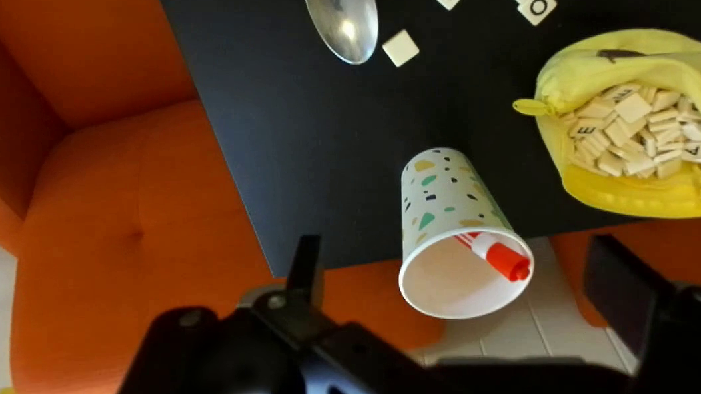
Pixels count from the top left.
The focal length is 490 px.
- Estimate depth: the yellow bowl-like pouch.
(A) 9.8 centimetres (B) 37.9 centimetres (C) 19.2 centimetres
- B
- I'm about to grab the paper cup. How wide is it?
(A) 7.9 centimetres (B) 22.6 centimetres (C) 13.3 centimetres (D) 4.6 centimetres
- A
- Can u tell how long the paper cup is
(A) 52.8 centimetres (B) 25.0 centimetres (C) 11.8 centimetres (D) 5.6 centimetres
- C
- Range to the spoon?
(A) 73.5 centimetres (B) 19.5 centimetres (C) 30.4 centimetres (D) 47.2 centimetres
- C
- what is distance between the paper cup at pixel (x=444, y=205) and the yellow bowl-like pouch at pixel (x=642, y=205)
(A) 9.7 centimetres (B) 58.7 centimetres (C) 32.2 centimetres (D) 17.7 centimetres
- D
